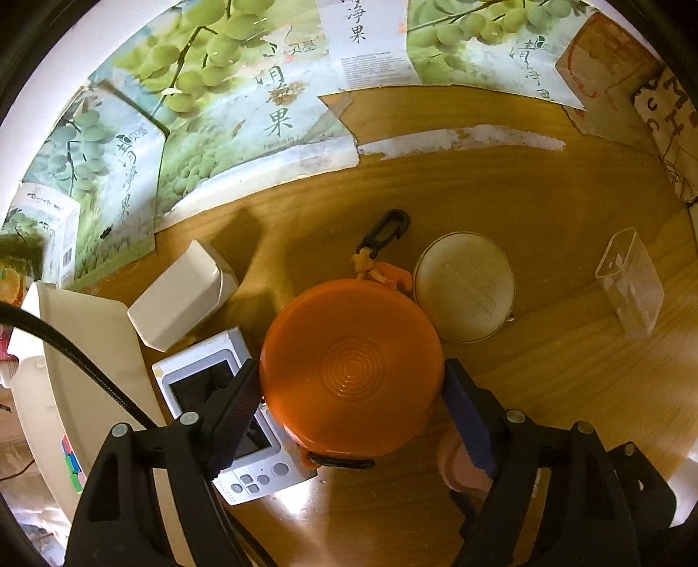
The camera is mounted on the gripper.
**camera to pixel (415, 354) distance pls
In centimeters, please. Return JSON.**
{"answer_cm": 9.4}

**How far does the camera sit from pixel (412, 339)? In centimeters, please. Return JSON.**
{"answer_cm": 9.5}

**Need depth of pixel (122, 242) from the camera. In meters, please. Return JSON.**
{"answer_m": 0.159}

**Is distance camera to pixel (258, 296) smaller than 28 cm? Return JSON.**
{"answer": true}

